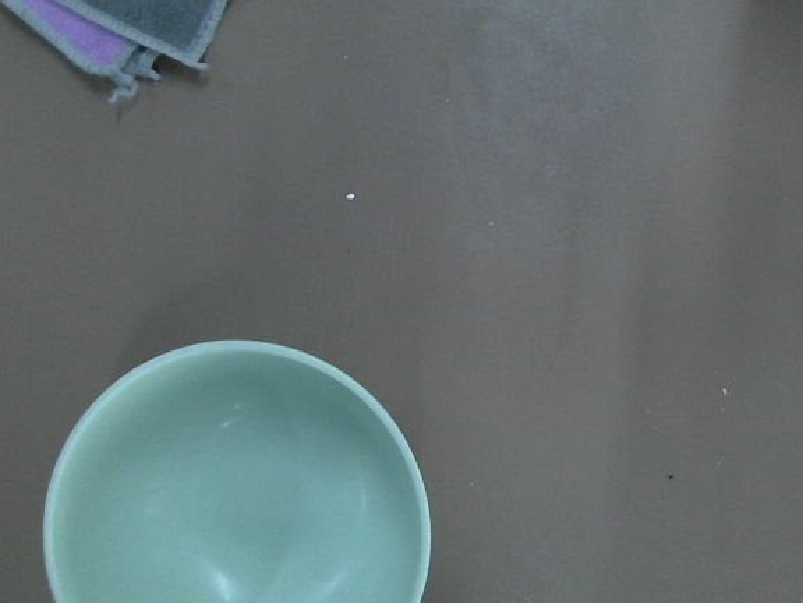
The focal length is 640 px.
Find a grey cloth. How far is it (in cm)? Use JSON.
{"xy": [177, 28], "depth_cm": 27.5}
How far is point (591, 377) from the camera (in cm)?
28.0
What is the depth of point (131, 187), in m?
0.280
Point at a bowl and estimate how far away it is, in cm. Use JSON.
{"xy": [237, 522], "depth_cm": 27.9}
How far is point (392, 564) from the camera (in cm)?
25.6
